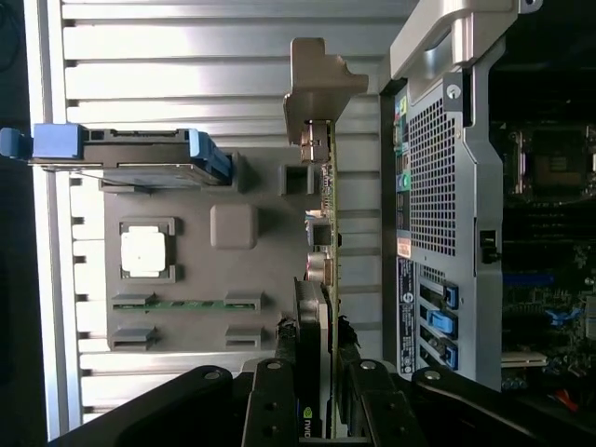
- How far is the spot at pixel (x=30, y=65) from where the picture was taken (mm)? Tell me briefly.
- The depth is 369mm.
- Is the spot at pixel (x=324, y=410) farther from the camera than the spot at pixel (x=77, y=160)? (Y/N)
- N
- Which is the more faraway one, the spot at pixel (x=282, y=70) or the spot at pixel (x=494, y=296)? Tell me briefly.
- The spot at pixel (x=282, y=70) is further away.
